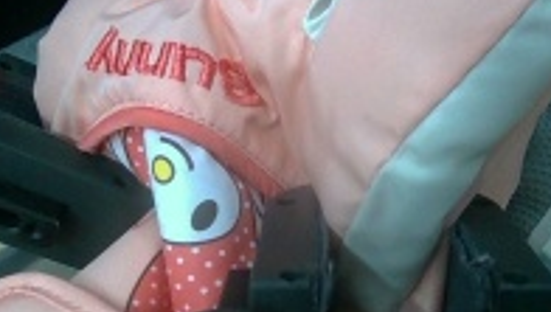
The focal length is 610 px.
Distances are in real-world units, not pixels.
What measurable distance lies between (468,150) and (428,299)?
0.024 metres

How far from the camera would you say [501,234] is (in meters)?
0.084

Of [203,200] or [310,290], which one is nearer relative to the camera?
[310,290]

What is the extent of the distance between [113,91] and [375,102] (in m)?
0.041

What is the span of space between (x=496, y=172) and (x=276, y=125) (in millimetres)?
36

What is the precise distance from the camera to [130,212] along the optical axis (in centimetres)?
9.7

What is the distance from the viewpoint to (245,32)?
0.322 ft

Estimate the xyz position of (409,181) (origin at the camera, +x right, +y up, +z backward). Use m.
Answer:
(0.019, -0.004, -0.085)

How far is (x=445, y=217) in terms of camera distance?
8.8 cm

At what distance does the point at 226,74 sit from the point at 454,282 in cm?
4.7

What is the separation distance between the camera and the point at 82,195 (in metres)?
0.107

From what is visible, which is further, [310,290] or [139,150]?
[139,150]

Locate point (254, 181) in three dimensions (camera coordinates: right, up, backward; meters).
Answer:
(-0.003, -0.004, -0.102)

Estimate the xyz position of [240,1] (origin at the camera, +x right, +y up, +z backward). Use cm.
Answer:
(-0.5, 2.4, -10.0)

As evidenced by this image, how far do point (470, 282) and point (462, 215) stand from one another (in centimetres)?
1.5

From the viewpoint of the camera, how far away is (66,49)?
0.391 feet

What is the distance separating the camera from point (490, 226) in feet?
0.286

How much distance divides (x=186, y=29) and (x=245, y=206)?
3.0 centimetres

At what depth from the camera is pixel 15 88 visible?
5.32 inches

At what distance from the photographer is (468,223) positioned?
0.288 ft

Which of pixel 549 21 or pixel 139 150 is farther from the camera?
pixel 139 150
